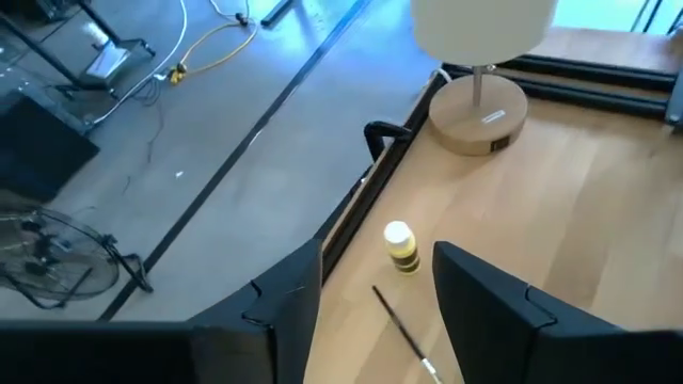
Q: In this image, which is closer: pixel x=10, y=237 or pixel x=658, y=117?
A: pixel x=658, y=117
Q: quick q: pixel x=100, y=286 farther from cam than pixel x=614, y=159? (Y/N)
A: Y
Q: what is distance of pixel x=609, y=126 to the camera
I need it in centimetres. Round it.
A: 48
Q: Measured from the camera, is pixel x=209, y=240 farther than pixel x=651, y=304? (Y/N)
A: Y
